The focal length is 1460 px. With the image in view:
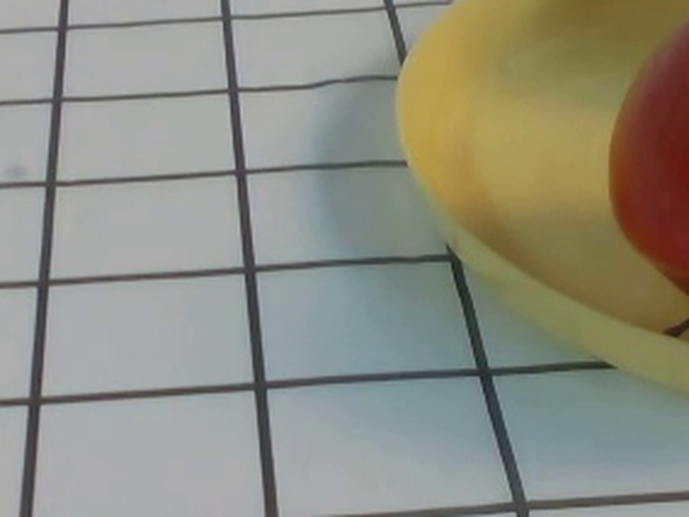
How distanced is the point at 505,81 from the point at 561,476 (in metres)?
0.134

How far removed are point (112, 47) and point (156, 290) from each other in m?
0.107

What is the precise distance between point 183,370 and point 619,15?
168mm

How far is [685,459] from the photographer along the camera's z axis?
0.284 meters

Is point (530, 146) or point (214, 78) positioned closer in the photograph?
point (530, 146)

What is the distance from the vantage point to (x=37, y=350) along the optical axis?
0.309 m

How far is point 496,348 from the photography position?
0.309 meters

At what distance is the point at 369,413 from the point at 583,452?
4.2 centimetres

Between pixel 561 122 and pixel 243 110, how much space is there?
80 mm

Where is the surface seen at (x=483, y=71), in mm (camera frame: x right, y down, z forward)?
(35, -47, 382)

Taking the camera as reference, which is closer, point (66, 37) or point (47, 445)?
point (47, 445)

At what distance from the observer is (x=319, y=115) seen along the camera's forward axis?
378 millimetres

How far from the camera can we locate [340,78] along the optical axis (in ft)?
1.287

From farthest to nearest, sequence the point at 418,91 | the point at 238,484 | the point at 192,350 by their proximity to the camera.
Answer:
the point at 418,91 > the point at 192,350 > the point at 238,484

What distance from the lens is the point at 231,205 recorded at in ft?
1.145

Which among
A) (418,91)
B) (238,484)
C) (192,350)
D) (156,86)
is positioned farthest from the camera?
(156,86)

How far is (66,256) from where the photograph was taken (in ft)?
1.099

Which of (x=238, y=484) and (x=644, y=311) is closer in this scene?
(x=238, y=484)

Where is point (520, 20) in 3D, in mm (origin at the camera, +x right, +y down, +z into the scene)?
(45, -61, 390)

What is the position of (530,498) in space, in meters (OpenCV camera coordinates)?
(0.035, 0.045, 0.276)

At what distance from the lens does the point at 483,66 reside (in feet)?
1.254

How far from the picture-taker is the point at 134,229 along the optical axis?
34.2 cm

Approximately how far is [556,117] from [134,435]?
0.143 meters
